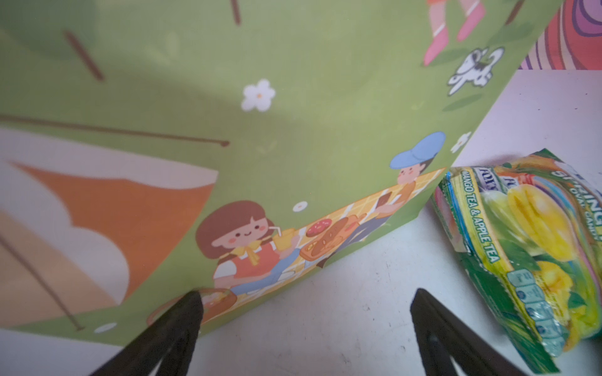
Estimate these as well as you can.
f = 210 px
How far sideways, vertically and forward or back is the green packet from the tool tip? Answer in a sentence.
The gripper-frame move from the fingertips to the green packet is 6.1 in right, 0.2 in up and 2.4 in forward.
